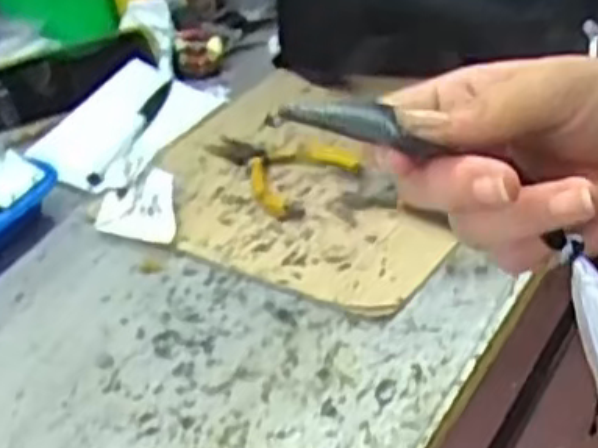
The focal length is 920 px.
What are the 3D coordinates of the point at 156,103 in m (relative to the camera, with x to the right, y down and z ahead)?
(-0.108, -0.092, 0.764)

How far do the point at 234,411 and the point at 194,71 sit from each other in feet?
1.221

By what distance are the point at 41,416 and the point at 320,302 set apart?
0.530ft

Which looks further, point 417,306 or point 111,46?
point 111,46

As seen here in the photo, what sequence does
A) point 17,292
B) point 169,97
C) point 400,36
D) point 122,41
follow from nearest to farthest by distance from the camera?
point 17,292, point 400,36, point 169,97, point 122,41

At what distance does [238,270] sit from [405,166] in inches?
11.35

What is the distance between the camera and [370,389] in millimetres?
466

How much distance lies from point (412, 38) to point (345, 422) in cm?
32.0

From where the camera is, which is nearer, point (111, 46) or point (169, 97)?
point (169, 97)

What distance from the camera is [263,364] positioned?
0.502 metres

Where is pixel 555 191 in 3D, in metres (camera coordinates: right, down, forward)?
(0.080, -0.010, 0.281)

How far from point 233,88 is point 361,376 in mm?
363

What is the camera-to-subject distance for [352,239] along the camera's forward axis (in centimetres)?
56.4

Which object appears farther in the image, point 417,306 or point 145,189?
point 145,189

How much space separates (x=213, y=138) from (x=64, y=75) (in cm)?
29.4

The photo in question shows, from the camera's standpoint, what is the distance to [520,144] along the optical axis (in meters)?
0.306

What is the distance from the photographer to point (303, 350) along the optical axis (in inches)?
19.75

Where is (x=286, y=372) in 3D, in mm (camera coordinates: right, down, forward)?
(-6, 80, 492)

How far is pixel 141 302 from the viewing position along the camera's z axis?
0.569 metres

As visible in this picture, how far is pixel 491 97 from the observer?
0.303 meters

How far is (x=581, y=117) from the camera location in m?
0.305

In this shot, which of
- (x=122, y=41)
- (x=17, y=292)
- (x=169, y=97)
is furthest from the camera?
(x=122, y=41)

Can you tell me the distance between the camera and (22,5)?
894 mm
